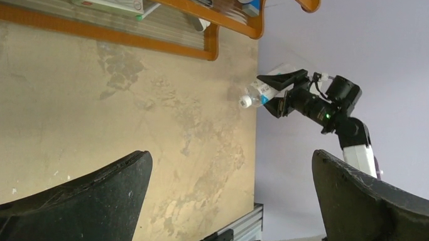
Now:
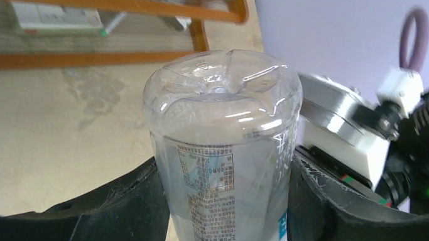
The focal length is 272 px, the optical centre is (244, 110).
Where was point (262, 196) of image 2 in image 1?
moved
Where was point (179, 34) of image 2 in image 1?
[196, 32]
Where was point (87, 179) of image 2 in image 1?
[98, 146]
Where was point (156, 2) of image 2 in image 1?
[200, 5]
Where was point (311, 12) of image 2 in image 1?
[306, 40]
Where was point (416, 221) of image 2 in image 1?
on the gripper
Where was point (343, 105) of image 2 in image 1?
moved
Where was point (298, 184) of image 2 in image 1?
on the gripper
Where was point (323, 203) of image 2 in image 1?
on the gripper
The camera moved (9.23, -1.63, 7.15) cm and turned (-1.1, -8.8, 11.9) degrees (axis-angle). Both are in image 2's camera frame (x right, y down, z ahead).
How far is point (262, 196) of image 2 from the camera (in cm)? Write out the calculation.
In image 1: it moved, so can't triangulate
Depth ≈ 12.1 cm
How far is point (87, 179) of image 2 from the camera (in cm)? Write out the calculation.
In image 1: (98, 146)
Lens distortion: small
Corrected for the turn = (98, 146) rotated by (1.1, 8.8, -11.9) degrees = (157, 162)
Shift in x = 157 - 87 = 70 px
Pixels from centre = 157 - 244 = -87 px
Depth = (focal length × move right - pixels from centre × move ahead) / shift = (272 × 9.23 - (-87) × 7.15) / 70 = (2510.56 - (-622.05)) / 70 = 3132.61 / 70 = 44.8 cm
